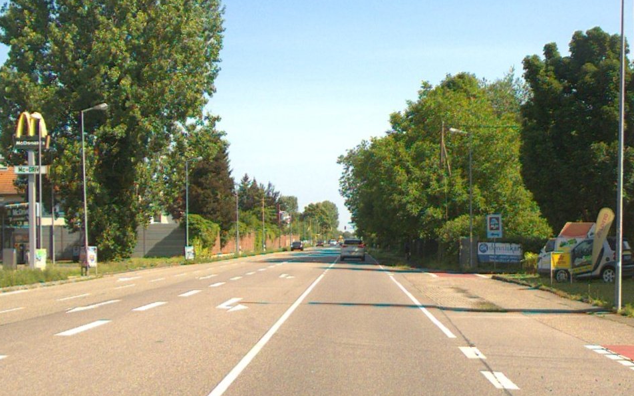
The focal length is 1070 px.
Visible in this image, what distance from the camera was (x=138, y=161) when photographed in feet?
262

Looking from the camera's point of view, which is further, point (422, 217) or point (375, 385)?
point (422, 217)

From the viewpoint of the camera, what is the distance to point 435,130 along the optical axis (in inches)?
2962

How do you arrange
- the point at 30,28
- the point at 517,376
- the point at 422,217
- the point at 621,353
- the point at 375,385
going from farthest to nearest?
the point at 30,28 → the point at 422,217 → the point at 621,353 → the point at 517,376 → the point at 375,385

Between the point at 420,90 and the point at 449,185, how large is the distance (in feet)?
28.1

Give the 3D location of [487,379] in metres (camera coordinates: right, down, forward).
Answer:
(1.88, 1.90, 11.64)

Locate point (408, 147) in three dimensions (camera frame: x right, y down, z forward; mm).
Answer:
(6723, -3553, 78584)

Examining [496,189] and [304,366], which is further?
[496,189]

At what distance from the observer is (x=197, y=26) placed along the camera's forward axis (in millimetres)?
79995

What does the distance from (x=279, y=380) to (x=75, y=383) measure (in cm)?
210

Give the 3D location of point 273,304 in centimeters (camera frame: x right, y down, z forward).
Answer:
(-99, 236, 2507)

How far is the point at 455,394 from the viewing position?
10.5 metres

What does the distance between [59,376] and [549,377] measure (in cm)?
545

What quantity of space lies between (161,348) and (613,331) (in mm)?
7948

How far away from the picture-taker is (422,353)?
14589 mm

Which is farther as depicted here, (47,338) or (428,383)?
(47,338)

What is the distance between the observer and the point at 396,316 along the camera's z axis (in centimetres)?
2130

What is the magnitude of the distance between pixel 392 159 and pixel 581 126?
68.1 feet

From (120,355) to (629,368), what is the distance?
6.49 metres

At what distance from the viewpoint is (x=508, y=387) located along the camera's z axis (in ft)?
36.3

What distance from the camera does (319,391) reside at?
10.7m

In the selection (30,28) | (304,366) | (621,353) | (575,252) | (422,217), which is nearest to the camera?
(304,366)

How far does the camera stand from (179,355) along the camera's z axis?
553 inches
